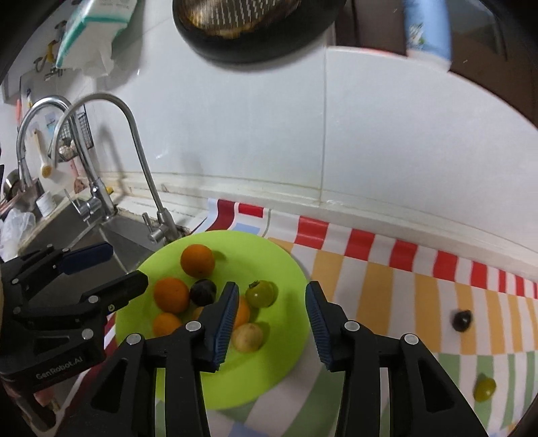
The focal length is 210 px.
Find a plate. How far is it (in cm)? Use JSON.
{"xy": [289, 336], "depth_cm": 16.7}
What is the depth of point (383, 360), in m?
0.062
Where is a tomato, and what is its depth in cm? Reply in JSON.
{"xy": [261, 293], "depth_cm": 19.2}
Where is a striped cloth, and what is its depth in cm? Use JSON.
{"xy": [386, 286], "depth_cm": 21.5}
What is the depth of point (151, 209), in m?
0.386
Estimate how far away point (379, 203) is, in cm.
24.6
